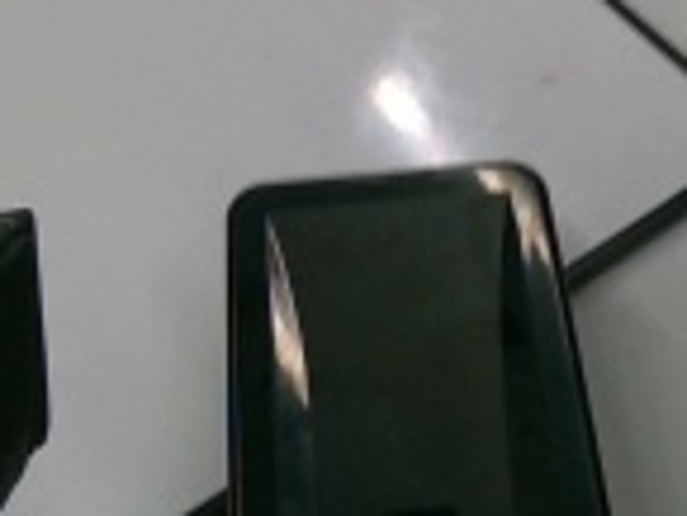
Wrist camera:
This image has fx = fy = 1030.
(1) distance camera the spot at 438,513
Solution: I'd say 133mm.
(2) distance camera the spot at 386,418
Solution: I'd say 140mm.
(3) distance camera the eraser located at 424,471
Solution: I'd say 136mm.
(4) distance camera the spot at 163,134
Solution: I'd say 204mm.
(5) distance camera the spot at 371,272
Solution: I'd say 150mm.
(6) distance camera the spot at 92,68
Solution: I'd say 215mm.
